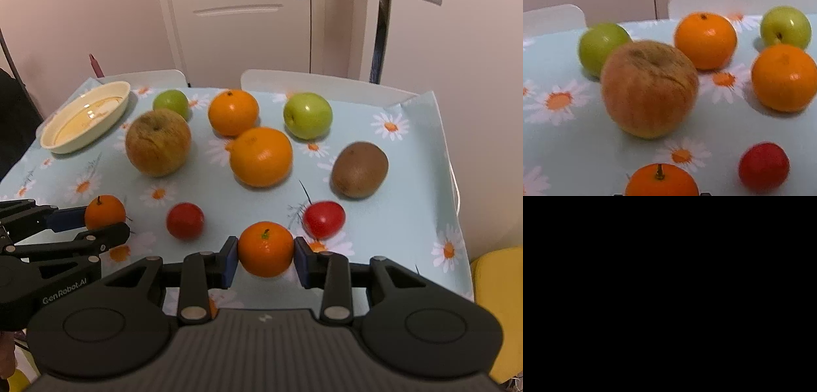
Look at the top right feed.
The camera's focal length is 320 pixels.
Give me the depth of the small red round fruit seen at (x=764, y=166). -> Approximately 18.5 cm.
Which is the far one, the big blotchy reddish-yellow apple seen at (x=650, y=88) or the round green apple seen at (x=600, y=45)? -> Looks like the round green apple.
Width of the small red round fruit seen at (x=764, y=166) greater than 4.8 cm? Yes or no? -> No
